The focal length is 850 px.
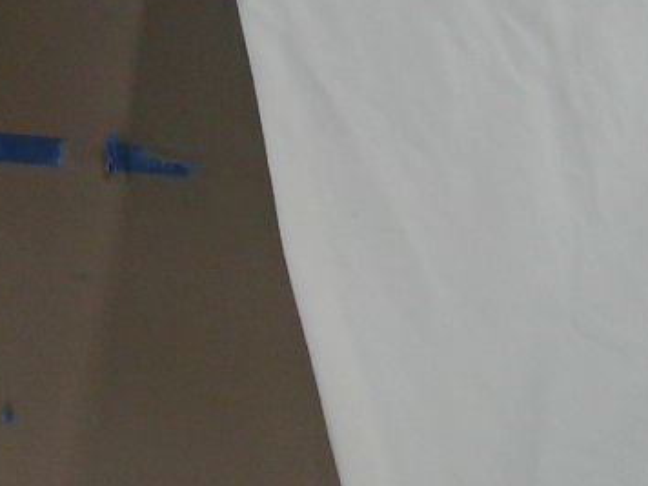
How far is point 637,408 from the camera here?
0.991 ft

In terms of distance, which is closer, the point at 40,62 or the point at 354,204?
the point at 354,204

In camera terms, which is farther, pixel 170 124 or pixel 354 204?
pixel 170 124

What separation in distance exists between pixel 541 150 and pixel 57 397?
0.200m

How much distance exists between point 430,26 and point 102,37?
0.117 m

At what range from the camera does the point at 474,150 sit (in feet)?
0.988

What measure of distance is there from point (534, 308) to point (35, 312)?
181mm

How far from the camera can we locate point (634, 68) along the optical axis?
1.059ft

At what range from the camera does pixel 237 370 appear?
12.67 inches

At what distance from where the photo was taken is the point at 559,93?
313mm

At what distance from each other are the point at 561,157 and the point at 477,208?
0.129ft

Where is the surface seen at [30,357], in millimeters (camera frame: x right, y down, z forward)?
(-108, 42, 314)

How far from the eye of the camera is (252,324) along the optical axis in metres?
0.321

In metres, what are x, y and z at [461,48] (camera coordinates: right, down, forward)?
(0.049, -0.069, 0.306)

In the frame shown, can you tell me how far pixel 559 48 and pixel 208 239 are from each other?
147 mm

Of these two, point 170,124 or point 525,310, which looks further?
point 170,124

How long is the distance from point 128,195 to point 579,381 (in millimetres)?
177

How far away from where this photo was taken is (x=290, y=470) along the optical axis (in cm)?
32.6

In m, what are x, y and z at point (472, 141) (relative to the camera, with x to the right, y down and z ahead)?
(0.052, -0.036, 0.302)

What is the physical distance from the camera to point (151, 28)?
1.034ft

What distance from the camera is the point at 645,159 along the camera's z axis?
31.8cm
